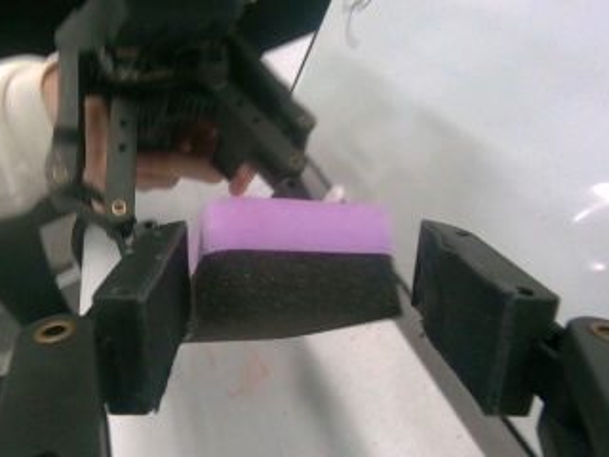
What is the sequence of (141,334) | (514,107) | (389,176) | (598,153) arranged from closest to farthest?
(141,334)
(598,153)
(514,107)
(389,176)

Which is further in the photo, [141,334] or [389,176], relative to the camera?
[389,176]

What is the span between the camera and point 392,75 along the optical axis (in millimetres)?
230

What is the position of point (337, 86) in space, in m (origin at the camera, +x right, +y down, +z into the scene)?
(0.021, -0.094, 0.277)

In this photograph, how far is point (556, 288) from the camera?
0.15 m

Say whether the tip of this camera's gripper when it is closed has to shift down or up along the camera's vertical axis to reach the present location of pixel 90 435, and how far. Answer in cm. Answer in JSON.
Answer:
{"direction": "down", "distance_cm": 1.7}

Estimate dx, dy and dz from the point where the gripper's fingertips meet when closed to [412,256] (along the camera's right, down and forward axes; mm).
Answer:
(52, 7, 90)

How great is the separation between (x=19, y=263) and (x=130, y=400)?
1.548ft

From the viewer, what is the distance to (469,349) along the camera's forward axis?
81 mm

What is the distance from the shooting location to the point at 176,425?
0.21 m

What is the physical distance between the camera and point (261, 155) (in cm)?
17.6

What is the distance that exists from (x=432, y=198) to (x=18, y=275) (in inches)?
18.15

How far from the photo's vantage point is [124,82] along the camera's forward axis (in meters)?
0.15

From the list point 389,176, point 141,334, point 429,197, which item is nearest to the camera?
point 141,334

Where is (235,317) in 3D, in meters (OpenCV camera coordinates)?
(-0.016, 0.020, 0.093)

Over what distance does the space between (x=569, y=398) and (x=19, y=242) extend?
0.50 meters

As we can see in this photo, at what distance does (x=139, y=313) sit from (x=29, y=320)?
0.53 m

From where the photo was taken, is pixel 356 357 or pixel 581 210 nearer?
pixel 581 210

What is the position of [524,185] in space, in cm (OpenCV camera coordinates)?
(8.1, -1.6, 16.2)

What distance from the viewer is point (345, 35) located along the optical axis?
27.5 cm

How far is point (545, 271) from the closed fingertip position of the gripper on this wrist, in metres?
0.09

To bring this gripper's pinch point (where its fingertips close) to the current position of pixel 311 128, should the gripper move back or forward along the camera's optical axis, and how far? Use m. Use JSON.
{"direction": "forward", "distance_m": 0.075}

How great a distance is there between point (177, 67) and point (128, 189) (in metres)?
0.06

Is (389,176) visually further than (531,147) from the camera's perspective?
Yes

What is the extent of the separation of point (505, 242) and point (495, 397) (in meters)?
0.10

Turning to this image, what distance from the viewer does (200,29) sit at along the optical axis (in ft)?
0.49

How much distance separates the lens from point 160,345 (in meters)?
0.07
